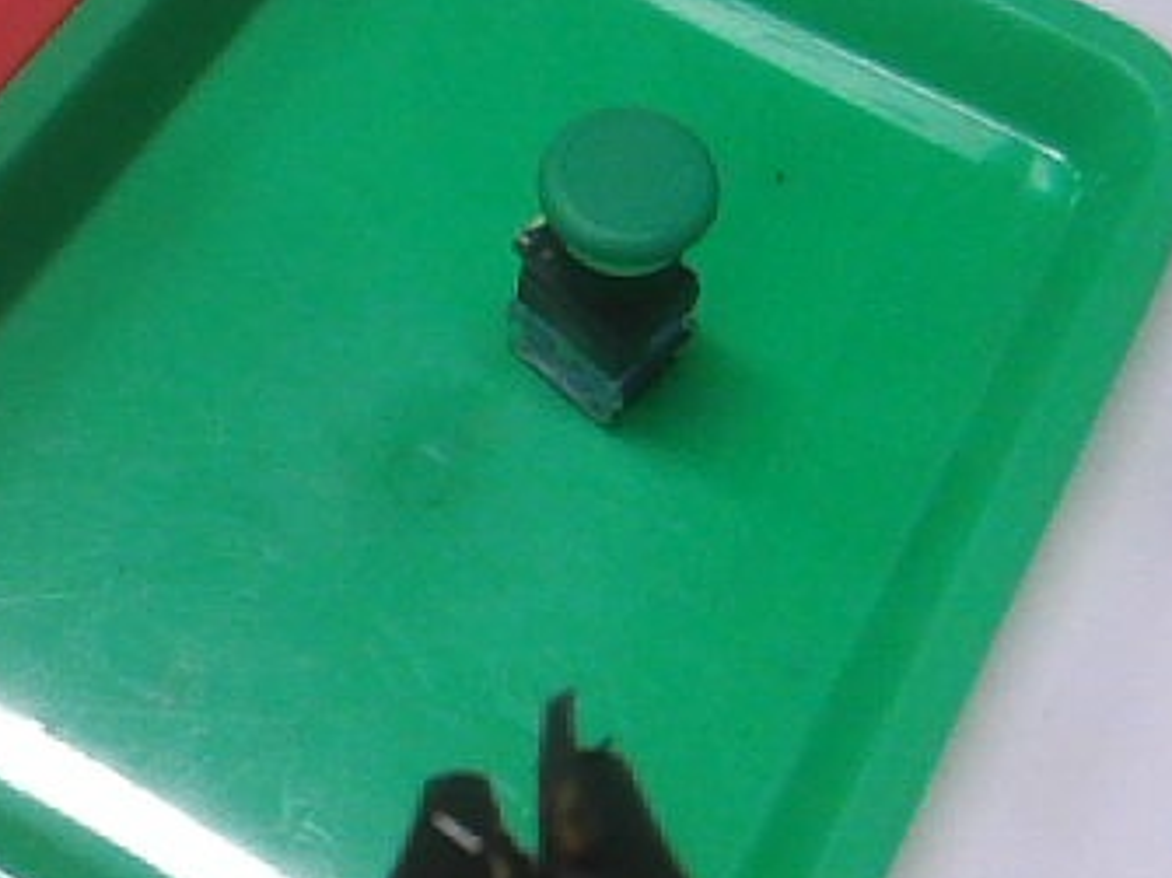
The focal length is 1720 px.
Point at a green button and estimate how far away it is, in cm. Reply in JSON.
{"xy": [631, 190], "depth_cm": 35.4}
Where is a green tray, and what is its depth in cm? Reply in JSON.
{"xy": [148, 522], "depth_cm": 39.3}
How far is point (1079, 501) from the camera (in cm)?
41.5
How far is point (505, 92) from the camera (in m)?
0.454
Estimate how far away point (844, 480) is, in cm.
41.2
